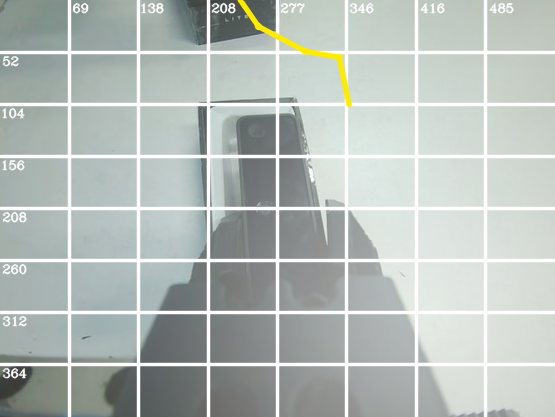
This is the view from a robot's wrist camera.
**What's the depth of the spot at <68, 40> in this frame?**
15.2 centimetres

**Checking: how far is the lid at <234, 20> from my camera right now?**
15.2 centimetres

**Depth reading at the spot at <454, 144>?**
15.5 centimetres

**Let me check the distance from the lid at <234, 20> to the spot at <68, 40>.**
10.4 centimetres

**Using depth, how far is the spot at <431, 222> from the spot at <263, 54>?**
14.3 centimetres

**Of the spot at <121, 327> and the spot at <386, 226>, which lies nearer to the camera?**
the spot at <121, 327>

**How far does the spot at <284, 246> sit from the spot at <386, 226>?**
6.6 centimetres

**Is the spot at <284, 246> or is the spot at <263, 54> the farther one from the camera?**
the spot at <263, 54>

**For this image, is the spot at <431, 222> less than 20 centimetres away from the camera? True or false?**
true

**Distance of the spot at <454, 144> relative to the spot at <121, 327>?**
20.2 centimetres

